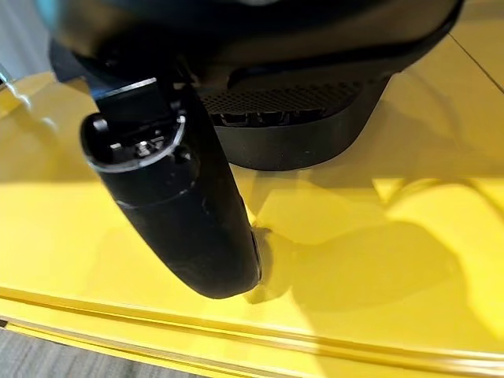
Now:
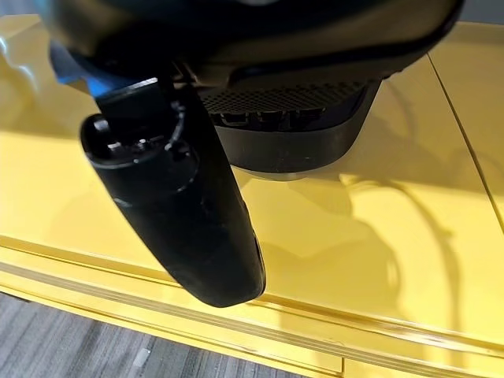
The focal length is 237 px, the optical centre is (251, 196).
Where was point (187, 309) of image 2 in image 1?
[239, 366]
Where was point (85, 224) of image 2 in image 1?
[116, 271]
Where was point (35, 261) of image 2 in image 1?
[68, 319]
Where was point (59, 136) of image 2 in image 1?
[84, 181]
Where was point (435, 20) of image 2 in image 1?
on the gripper
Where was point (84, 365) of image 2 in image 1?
out of view
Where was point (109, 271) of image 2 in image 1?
[146, 324]
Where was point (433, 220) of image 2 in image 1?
out of view
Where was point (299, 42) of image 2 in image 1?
on the gripper
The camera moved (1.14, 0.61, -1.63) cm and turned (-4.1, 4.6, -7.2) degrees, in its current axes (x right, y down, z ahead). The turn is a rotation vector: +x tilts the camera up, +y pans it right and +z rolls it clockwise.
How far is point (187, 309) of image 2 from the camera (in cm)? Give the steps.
Same point in image 1: (239, 366)
Lens distortion: small
Without the rotation = (239, 366) rotated by (4.1, -4.6, 7.2) degrees = (201, 339)
Disparity in y = 339 - 309 = 30 px
Pixels from centre = 339 - 196 = 143 px
Depth = (focal length * move down - pixels from centre * move ahead) / disparity = (237 * 0.61 - 143 * (-1.63)) / 30 = (144.57 - (-233.09)) / 30 = 377.66 / 30 = 12.6 cm
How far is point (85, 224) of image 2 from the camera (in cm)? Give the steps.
Same point in image 1: (116, 271)
Lens distortion: small
Without the rotation = (116, 271) rotated by (4.1, -4.6, 7.2) degrees = (85, 237)
Disparity in y = 237 - 224 = 13 px
Pixels from centre = 237 - 196 = 41 px
Depth = (focal length * move down - pixels from centre * move ahead) / disparity = (237 * 0.61 - 41 * (-1.63)) / 13 = (144.57 - (-66.83)) / 13 = 211.4 / 13 = 16.3 cm
